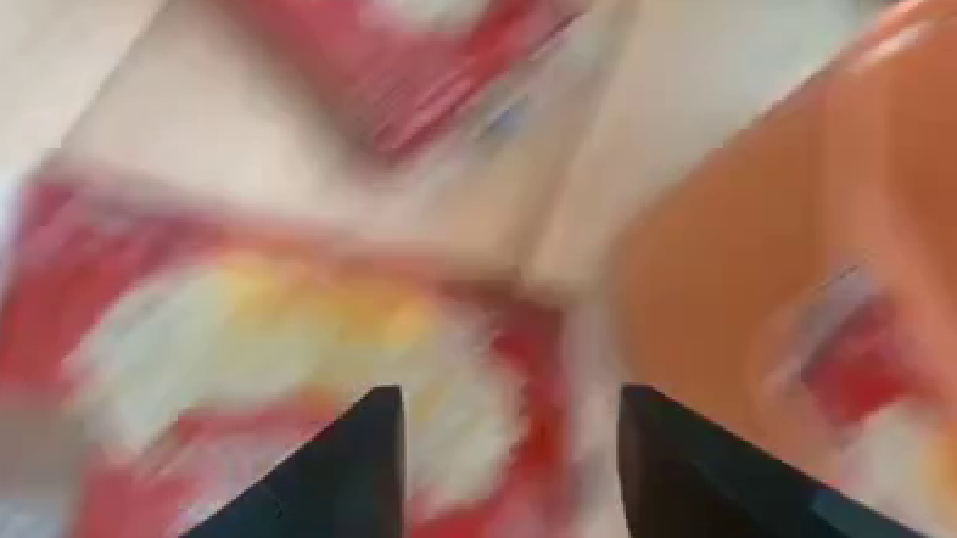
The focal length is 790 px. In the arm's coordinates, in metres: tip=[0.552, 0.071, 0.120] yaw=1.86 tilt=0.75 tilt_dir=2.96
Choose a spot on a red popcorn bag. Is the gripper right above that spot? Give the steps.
Red popcorn bag: pixel (256, 385)
Going straight down, the gripper lands at: (313, 463)
Gap right in the image ≈ -0.019 m
Gap up in the image ≈ 0.017 m
Image right, in the arm's axes = (cos(yaw), sin(yaw)) = (cos(1.86), sin(1.86)) = (-0.285, 0.958)
Image up, in the arm's axes = (-sin(yaw), cos(yaw)) = (-0.958, -0.285)
Move = gap right × image right + gap up × image up = -0.019 × (-0.285, 0.958) + 0.017 × (-0.958, -0.285) = (-0.011, -0.023) m
Target = tip + move = (0.552, 0.071) + (-0.011, -0.023) = (0.541, 0.048) m
Distance to move = √((-0.011)² + (-0.023)²) = 0.025 m
Lined up (within 0.02 m)? 0.025 ≥ 0.02, so no
